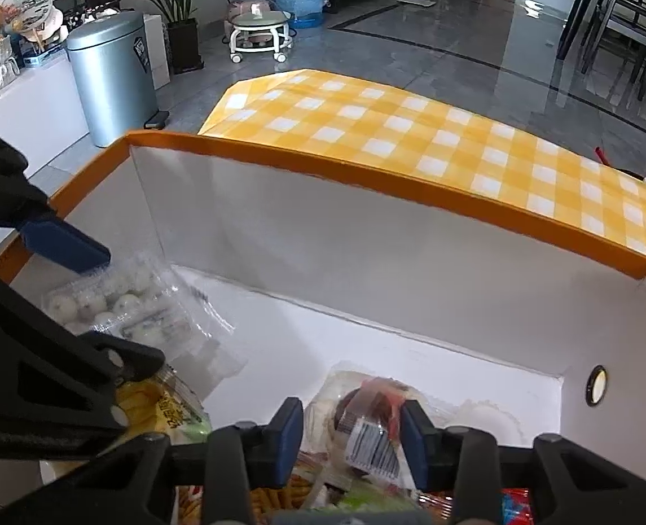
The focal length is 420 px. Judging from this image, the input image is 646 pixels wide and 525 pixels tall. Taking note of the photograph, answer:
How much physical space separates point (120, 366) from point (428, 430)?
0.325ft

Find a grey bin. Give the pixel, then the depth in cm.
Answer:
[115,81], 105.6 cm

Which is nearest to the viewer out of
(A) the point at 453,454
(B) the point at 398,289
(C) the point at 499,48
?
(A) the point at 453,454

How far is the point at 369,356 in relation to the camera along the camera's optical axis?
0.822 feet

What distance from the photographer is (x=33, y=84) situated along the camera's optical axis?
1.011 m

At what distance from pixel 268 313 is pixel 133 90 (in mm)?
1152

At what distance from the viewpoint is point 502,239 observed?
184 millimetres

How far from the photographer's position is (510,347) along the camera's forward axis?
0.232 m

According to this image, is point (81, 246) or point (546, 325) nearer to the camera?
point (81, 246)

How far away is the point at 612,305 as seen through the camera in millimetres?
177

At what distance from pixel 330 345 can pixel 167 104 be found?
1.419 meters

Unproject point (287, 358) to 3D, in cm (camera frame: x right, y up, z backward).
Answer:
(-2.2, -5.7, -24.9)

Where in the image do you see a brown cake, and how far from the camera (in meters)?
[369,420], 0.131 meters

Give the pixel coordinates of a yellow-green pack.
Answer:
(162, 409)

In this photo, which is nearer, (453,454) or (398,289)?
(453,454)

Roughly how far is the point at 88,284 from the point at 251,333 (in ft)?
0.368

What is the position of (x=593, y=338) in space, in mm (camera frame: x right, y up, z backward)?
(147, -38, -194)

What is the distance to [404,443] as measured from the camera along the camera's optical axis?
109 millimetres

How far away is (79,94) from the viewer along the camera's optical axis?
1.095m

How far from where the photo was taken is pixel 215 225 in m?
0.249
